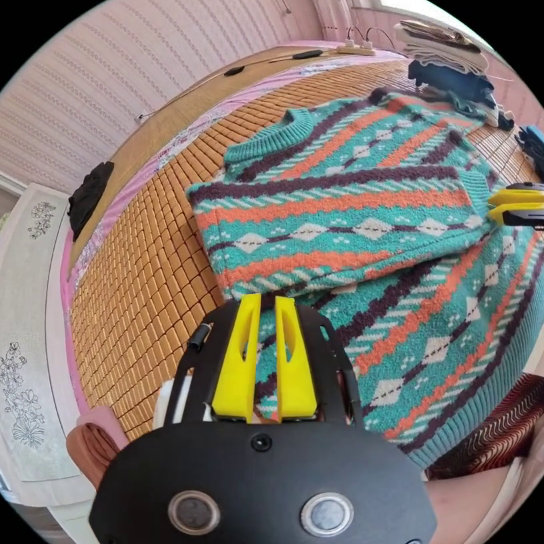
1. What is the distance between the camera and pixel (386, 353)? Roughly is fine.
0.17 metres
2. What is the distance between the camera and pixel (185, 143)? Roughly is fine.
0.50 metres
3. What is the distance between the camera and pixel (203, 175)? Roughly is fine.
0.38 metres
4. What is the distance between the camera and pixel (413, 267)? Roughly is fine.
0.18 metres
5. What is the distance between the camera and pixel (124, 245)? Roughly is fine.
0.43 metres
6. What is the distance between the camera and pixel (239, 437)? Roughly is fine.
0.04 metres
